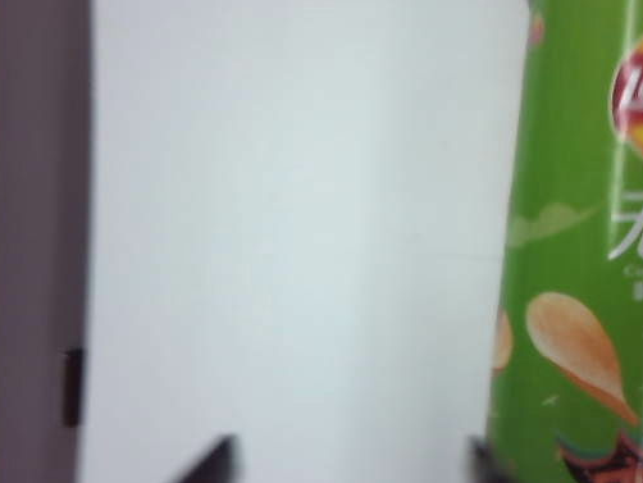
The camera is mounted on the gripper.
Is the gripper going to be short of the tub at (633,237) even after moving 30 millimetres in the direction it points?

Yes

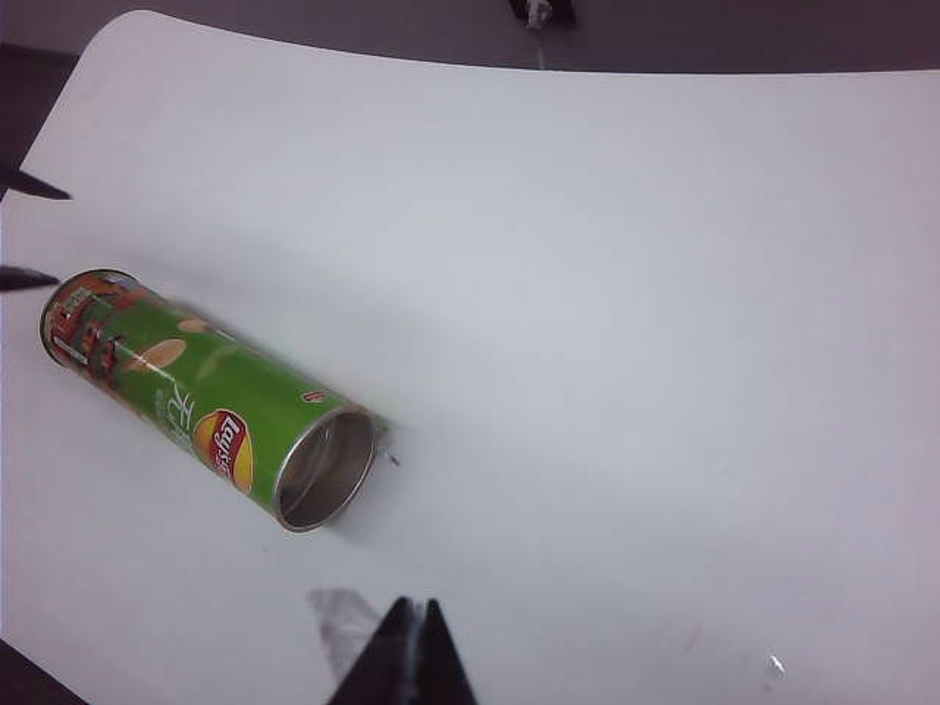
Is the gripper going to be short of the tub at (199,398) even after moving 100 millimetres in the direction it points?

Yes

